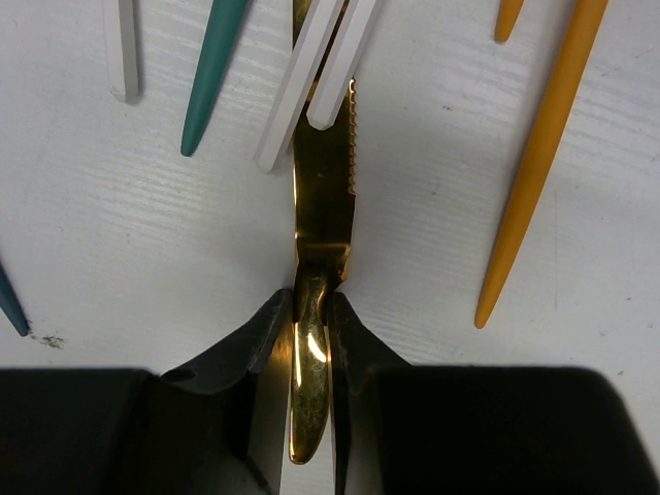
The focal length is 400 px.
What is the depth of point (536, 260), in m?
0.141
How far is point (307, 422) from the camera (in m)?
0.165
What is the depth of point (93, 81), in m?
0.113
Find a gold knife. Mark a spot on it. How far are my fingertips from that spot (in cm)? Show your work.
Where the fingertips would meet: pixel (310, 299), depth ≈ 14.9 cm
Gold knife: pixel (324, 154), depth ≈ 12.0 cm
Ahead = object depth - fingertip depth = 12.0 - 14.9 = -2.9 cm
Right of the fingertips ≈ 0.5 cm
Down from the fingertips ≈ -4.7 cm
Distance = √(ahead² + right² + down²) = √((-2.9)² + 0.5² + (-4.7)²) = 5.5 cm
